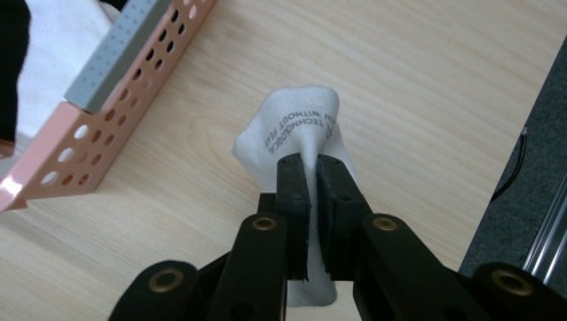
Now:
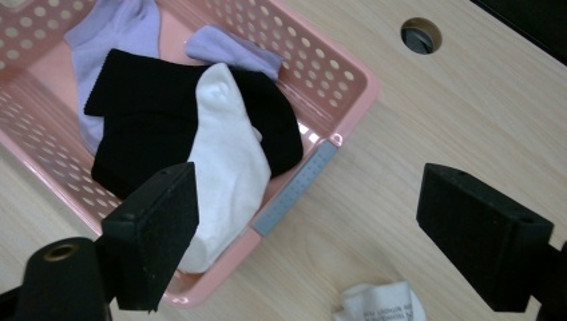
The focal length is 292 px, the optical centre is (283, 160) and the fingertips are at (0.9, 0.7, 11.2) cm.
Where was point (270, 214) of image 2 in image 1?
[87, 76]
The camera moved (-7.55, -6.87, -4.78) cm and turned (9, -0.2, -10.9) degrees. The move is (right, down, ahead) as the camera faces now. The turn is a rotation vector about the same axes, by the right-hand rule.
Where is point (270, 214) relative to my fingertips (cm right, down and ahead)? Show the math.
Match in image 1: (87, 76)
Lens distortion: small
Corrected for the turn = (87, 76) rotated by (-9, 0.2, 10.9) degrees = (111, 90)
Shift in x = 111 - 270 = -159 px
Pixels from centre = 111 - 283 = -172 px
Depth = (focal length * move right - pixels from centre * move ahead) / shift = (292 * (-7.55) - (-172) * (-4.78)) / (-159) = (-2204.6 - 822.16) / (-159) = -3026.76 / (-159) = 19.0 cm
Right of the camera = (x - centre x) * depth / focal length = (270 - 283) * 19.0 / 292 = -0.8 cm
Down from the camera = (y - centre y) * depth / focal length = (214 - 160) * 19.0 / 292 = 3.5 cm
From the fingertips = (right, down, depth) - fingertips = (-0.8, 3.5, 19.0) - (0.9, 0.7, 11.2) = (-1.7, 2.8, 7.8) cm
Between the fingers? no
